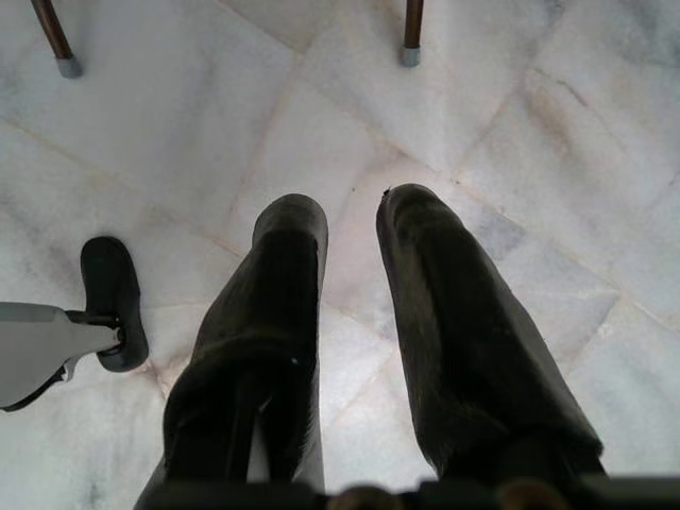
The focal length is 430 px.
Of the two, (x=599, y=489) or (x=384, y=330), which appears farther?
(x=384, y=330)

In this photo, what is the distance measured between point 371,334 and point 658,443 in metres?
0.511

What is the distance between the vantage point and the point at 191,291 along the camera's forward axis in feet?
2.102

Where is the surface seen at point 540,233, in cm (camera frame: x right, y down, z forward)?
(31.0, -3.0, 66.2)

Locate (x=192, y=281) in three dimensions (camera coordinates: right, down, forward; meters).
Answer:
(-0.214, 0.042, 0.639)

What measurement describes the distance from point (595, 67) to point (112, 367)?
32.86 inches

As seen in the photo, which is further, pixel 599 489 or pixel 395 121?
pixel 395 121

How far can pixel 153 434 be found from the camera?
66.5cm

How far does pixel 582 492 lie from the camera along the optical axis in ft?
0.225

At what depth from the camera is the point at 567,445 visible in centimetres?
7.8

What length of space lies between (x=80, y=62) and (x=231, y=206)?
290 mm

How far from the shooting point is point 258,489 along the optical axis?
6.2cm

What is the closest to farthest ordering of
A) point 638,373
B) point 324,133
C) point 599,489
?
point 599,489, point 324,133, point 638,373

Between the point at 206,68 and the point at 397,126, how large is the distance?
0.287 m

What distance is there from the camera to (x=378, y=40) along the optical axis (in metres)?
0.628

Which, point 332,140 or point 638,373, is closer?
point 332,140

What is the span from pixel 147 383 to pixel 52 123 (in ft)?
1.312

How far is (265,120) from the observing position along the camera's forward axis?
0.625m

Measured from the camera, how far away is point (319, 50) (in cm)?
62.4

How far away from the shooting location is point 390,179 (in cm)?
64.0

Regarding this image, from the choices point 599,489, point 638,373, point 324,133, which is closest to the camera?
point 599,489

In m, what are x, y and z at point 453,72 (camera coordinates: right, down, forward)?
(0.170, -0.266, 0.636)

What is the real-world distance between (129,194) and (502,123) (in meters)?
0.557
